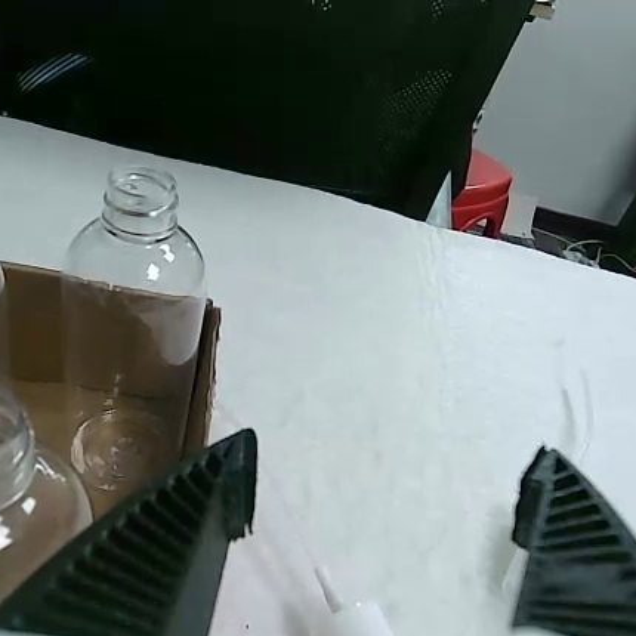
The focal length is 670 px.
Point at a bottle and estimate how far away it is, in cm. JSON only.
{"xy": [133, 266], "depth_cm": 17.5}
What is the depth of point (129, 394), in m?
0.202
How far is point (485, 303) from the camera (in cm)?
37.3
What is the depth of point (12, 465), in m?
0.106
